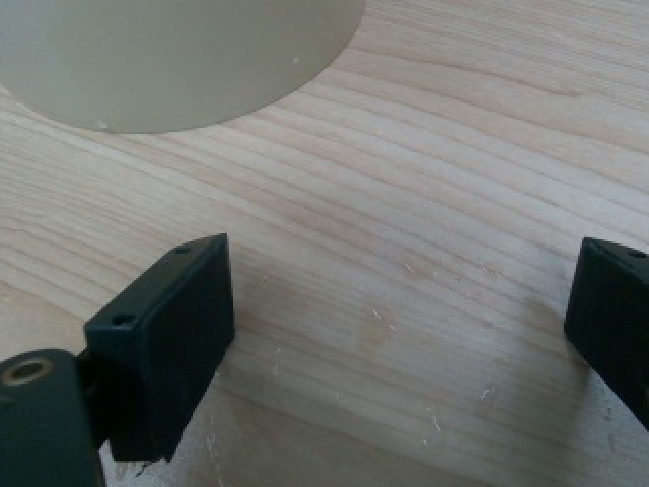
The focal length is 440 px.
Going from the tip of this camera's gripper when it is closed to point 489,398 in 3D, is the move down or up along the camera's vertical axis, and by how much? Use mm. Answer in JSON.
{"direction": "down", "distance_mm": 27}

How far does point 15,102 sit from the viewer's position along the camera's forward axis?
14.3 centimetres

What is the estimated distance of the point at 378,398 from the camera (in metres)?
0.09

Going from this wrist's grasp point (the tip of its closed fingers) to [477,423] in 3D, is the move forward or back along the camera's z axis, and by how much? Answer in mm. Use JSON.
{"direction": "back", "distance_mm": 21}

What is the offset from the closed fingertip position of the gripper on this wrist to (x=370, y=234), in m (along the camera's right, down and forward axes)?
(-0.005, -0.009, 0.002)

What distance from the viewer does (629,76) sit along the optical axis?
13.4 centimetres

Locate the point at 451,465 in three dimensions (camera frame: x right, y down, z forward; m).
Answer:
(0.026, 0.045, 0.087)

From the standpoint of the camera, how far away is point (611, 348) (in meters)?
0.07

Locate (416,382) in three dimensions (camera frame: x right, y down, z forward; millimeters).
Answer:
(20, 30, 95)

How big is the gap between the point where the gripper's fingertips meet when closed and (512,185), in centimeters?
4.2

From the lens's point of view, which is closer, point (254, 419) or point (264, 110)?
point (254, 419)

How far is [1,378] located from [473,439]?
82 millimetres

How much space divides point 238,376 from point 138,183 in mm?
62

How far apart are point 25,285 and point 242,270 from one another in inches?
2.10

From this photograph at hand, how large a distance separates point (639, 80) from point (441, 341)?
0.364ft

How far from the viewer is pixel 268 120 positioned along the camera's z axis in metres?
0.13

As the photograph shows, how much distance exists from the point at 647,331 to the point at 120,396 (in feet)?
0.26

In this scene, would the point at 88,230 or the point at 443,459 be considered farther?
the point at 88,230

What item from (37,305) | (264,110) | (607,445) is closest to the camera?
(607,445)

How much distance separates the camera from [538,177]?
0.388ft

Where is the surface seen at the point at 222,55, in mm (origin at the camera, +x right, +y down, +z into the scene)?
(-26, -48, 115)

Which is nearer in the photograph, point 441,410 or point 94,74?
point 441,410

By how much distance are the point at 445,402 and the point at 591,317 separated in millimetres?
34

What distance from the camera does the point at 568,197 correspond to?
114 millimetres

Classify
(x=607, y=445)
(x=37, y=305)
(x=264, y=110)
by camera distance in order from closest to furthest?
(x=607, y=445), (x=37, y=305), (x=264, y=110)

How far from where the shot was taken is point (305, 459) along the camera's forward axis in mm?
90

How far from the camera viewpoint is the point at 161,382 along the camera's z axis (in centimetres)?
6.6
